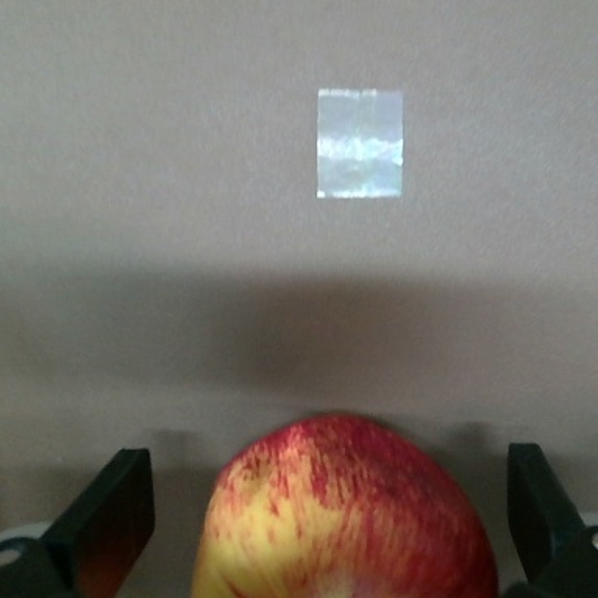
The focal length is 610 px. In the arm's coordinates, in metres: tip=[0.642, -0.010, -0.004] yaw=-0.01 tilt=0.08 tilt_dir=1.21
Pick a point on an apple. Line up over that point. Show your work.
Apple: pixel (344, 512)
Spot straight below the gripper: (333, 460)
Gap right in the image ≈ 0.005 m
Gap up in the image ≈ 0.008 m (measured parallel to the ground, though from here the point appears below the landing spot)
Image right, in the arm's axes = (cos(yaw), sin(yaw)) = (cos(-0.01), sin(-0.01)) = (1.000, -0.010)
Image up, in the arm's axes = (-sin(yaw), cos(yaw)) = (0.010, 1.000)
Move = gap right * image right + gap up * image up = 0.005 * (1.000, -0.010) + 0.008 * (0.010, 1.000) = (0.005, 0.008) m
Goal = tip + move = (0.642, -0.010) + (0.005, 0.008) = (0.647, -0.002) m
Length of the move = sqrt(0.005^2 + 0.008^2) = 0.009 m
Lined up before moving (within 0.02 m)? 0.009 < 0.02, so yes
